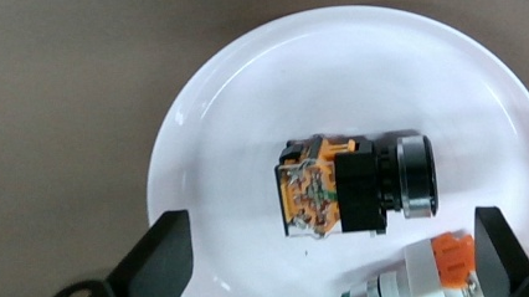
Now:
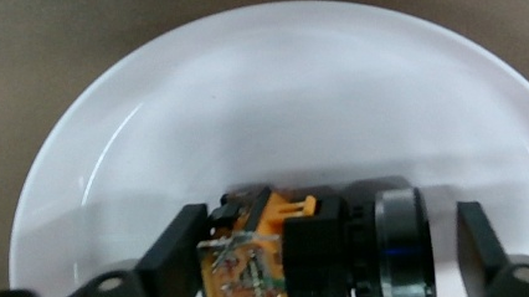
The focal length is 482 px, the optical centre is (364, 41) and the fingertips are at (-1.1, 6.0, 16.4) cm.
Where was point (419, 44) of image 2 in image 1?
[428, 36]
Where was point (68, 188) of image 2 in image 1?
[183, 133]
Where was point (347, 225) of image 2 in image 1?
[377, 159]
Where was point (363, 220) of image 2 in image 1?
[388, 155]
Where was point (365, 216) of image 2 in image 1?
[390, 153]
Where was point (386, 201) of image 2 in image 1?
[404, 144]
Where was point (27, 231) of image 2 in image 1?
[158, 161]
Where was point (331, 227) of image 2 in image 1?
[367, 158]
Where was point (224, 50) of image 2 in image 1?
[290, 40]
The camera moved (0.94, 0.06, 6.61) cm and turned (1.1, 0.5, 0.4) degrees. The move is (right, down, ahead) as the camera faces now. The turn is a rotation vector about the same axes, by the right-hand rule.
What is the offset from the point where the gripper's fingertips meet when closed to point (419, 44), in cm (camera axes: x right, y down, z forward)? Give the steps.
In image 1: (428, 36)
Lens distortion: small
Corrected for the turn = (428, 36) rotated by (-1.1, -0.5, -0.4) degrees = (424, 45)
Parallax in x = 424 − 419 = 5 px, too small to triangulate
Estimated depth ≈ 14.6 cm
Right of the camera = (x − centre x) × depth / focal length = (419 − 364) × 14.6 / 482 = 1.7 cm
Down from the camera = (y − centre y) × depth / focal length = (44 − 41) × 14.6 / 482 = 0.1 cm
Offset = (right, down, depth) − fingertips = (1.7, 0.1, 14.6) − (-1.1, 6.0, 16.4) = (2.8, -5.9, -1.8) cm
Between the fingers? no
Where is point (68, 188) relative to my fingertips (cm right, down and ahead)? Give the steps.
In image 1: (183, 133)
Lens distortion: small
Corrected for the turn = (183, 133) rotated by (-1.1, -0.5, -0.4) degrees = (178, 144)
Parallax in x = 178 − 68 = 110 px
Pixels from centre = 178 − 364 = -186 px
Depth = (focal length × move right − pixels from centre × move ahead) / parallax = (482 × 0.94 − (-186) × 6.61) / 110 = (453.08 − (-1229.46)) / 110 = 1682.54 / 110 = 15.3 cm
Right of the camera = (x − centre x) × depth / focal length = (68 − 364) × 15.3 / 482 = -9.4 cm
Down from the camera = (y − centre y) × depth / focal length = (188 − 41) × 15.3 / 482 = 4.7 cm
Offset = (right, down, depth) − fingertips = (-9.4, 4.7, 15.3) − (-1.1, 6.0, 16.4) = (-8.3, -1.3, -1.1) cm
Between the fingers? no
